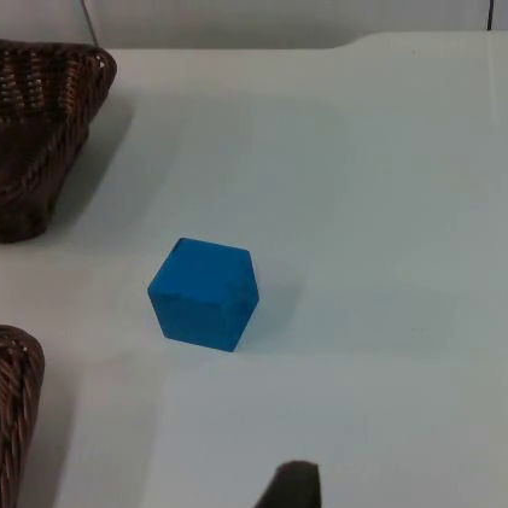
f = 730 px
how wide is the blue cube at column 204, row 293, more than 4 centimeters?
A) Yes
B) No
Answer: A
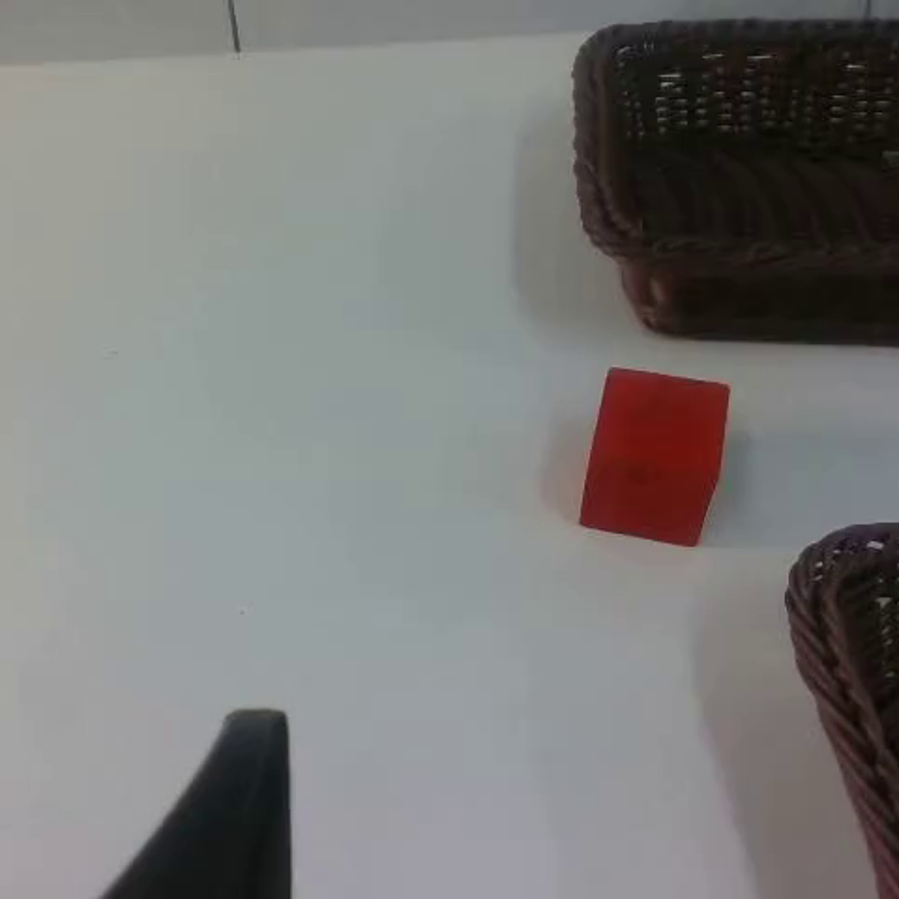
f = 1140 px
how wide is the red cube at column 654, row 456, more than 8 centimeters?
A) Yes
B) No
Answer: B
